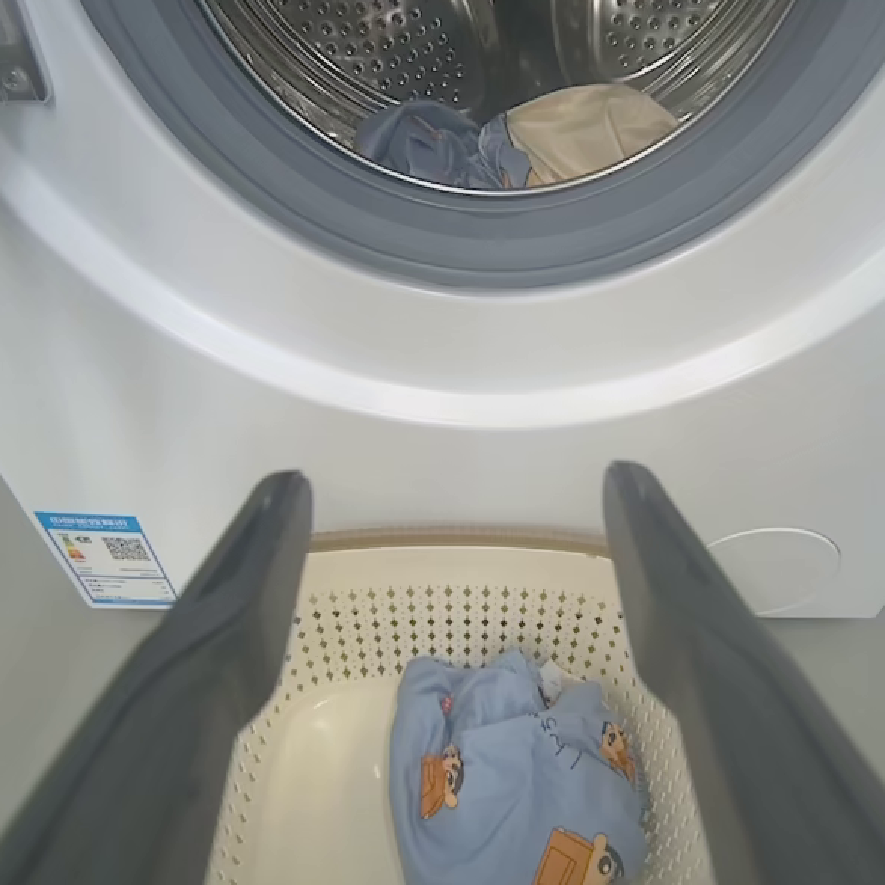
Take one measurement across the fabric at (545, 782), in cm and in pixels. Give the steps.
Real span ~ 14.0 cm
Endpoints: (391, 791), (639, 778)
Span in the image = sqrt((639 - 391)**2 + (791 - 778)**2) = 248 px
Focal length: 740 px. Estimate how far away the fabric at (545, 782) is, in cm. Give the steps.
Depth = focal length * real span / span in the image = 740 * 14.0 / 248 = 41.8 cm
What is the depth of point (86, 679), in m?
0.508
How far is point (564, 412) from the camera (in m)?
0.404
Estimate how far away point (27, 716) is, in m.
0.494
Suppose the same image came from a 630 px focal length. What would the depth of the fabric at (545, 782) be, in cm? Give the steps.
Depth = focal length * real span / span in the image = 630 * 14.0 / 248 = 35.6 cm
